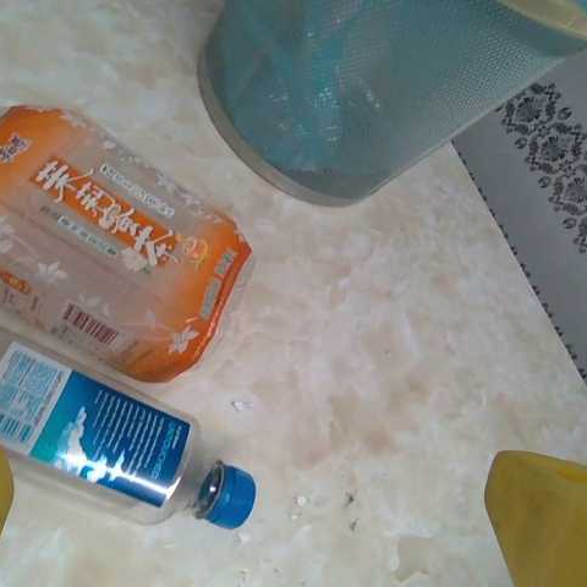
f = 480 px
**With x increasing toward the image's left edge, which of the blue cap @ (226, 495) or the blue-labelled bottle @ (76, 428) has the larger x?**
The blue-labelled bottle.

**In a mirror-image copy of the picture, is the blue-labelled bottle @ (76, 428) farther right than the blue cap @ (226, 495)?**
Yes.

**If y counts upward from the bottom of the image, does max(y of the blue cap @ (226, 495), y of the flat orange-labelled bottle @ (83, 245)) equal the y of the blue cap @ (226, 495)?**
No.

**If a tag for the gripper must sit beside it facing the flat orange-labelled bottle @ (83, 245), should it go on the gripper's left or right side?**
Left.

